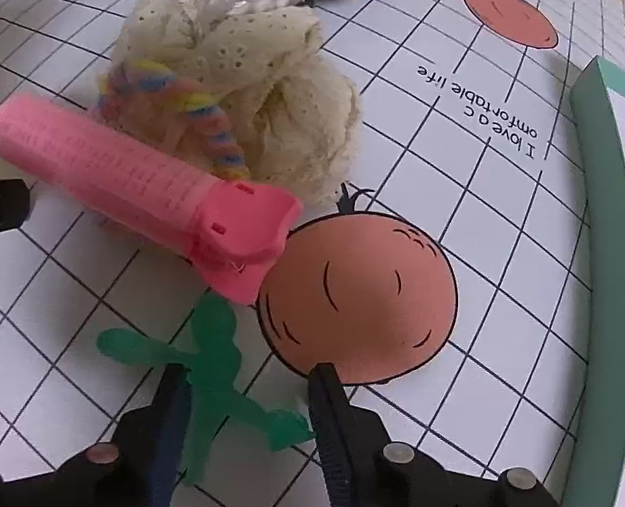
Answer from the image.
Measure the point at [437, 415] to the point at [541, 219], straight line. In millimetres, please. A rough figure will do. 94
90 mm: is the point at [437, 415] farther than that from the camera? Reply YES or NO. YES
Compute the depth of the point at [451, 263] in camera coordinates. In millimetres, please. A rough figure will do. 149
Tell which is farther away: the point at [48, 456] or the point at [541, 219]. point at [541, 219]
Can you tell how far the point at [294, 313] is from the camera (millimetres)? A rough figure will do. 135
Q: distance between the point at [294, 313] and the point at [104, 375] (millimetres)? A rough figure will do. 66
